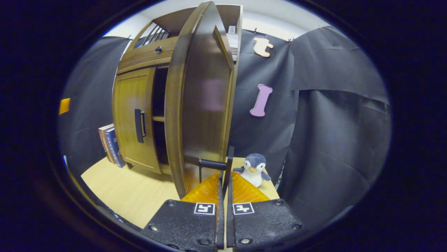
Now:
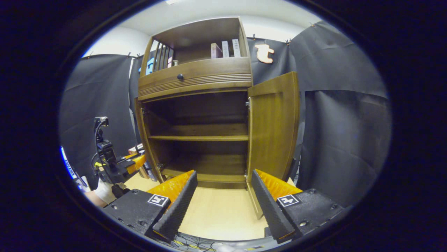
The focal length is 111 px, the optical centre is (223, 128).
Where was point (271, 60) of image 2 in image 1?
[268, 54]
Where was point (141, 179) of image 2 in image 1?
[108, 164]
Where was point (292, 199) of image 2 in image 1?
on the gripper
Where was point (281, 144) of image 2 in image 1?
moved
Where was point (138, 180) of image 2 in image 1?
[105, 164]
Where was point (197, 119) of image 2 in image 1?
hidden
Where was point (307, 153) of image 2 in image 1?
[293, 157]
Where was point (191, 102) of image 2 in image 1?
hidden
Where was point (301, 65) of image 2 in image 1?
[299, 63]
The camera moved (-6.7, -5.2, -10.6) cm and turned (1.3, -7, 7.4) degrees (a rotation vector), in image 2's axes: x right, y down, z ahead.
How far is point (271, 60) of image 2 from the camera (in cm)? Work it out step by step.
Same point in image 1: (268, 54)
Lens distortion: too large to triangulate
Estimated depth ≈ 82.9 cm
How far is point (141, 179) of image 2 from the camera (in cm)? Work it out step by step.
Same point in image 1: (108, 164)
Lens distortion: too large to triangulate
Estimated depth ≈ 61.2 cm
